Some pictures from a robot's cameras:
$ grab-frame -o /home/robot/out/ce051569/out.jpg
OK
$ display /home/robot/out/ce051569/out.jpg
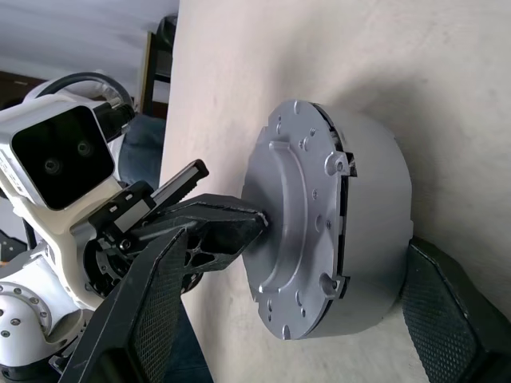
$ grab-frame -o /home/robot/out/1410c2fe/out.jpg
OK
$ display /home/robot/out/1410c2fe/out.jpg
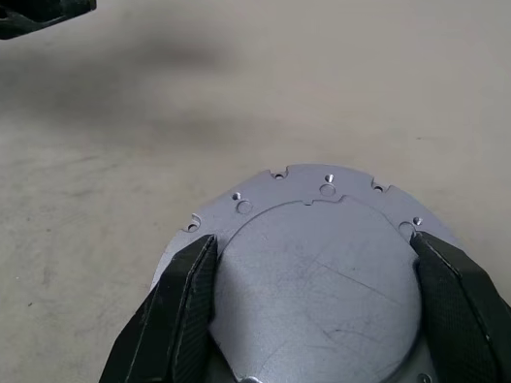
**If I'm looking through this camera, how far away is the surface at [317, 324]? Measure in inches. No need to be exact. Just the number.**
3

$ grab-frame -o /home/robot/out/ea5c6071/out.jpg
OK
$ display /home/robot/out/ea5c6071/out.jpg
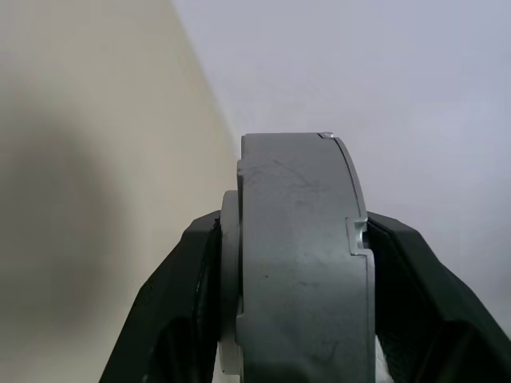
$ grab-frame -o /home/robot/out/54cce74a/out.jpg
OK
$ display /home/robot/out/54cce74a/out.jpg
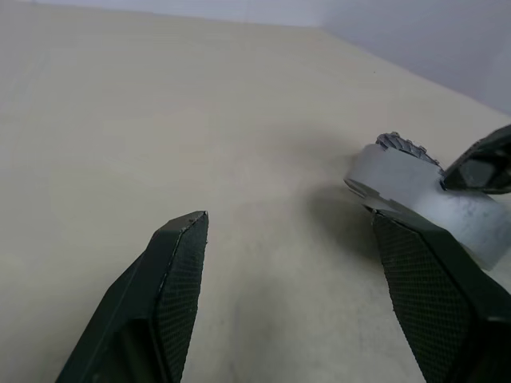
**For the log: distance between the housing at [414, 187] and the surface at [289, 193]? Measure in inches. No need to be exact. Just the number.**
3

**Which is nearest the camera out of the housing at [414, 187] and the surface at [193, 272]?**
surface at [193, 272]

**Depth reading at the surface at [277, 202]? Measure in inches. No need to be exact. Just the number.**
8

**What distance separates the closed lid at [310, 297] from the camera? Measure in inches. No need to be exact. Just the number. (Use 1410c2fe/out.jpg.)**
4

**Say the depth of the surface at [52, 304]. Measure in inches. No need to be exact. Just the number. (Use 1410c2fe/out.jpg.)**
5

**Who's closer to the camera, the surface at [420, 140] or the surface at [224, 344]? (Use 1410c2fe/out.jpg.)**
surface at [224, 344]

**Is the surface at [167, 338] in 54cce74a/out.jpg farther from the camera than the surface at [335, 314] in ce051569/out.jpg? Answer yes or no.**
no

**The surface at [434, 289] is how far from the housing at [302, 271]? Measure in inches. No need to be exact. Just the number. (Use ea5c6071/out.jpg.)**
1

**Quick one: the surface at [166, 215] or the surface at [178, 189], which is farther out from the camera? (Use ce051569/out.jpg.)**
surface at [178, 189]

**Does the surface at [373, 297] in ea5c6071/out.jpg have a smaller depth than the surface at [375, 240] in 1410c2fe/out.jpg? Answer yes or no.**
yes

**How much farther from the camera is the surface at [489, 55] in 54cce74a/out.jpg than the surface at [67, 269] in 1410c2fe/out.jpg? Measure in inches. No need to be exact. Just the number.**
30

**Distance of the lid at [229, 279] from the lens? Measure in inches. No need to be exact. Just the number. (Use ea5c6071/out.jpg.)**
3

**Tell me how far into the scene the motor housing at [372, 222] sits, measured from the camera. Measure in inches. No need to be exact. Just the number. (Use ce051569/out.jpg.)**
3

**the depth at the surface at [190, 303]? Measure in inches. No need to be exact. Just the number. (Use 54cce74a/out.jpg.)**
3

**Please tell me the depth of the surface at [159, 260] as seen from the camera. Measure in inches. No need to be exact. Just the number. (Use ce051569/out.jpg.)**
3

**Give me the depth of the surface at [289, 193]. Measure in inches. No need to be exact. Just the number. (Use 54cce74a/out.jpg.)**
9

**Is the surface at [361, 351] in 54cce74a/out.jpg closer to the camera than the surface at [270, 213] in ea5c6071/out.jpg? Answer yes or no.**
no

